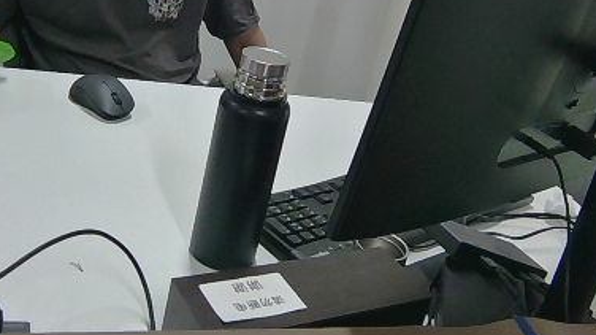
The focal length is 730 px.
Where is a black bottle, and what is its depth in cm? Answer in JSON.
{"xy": [251, 121], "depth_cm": 68.2}
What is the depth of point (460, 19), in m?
0.529
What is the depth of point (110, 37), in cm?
136.3
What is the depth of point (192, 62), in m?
1.471
